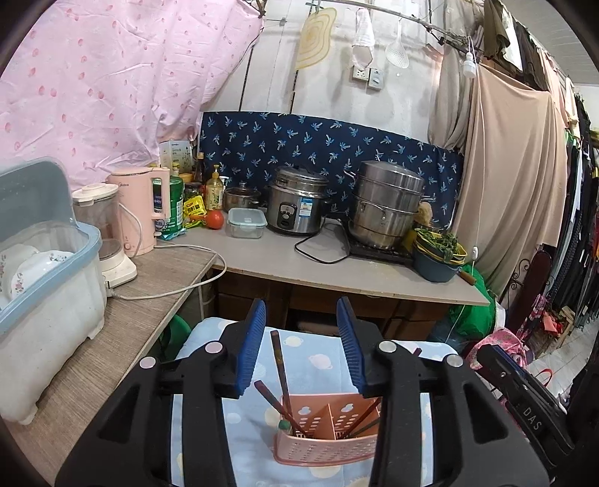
width of the rice cooker (millimeters): 229
nearest to cam (the dotted blue cloth|the rice cooker): dotted blue cloth
the dotted blue cloth at pixel column 299, row 352–the rice cooker at pixel column 297, row 204 distance (millimeters): 582
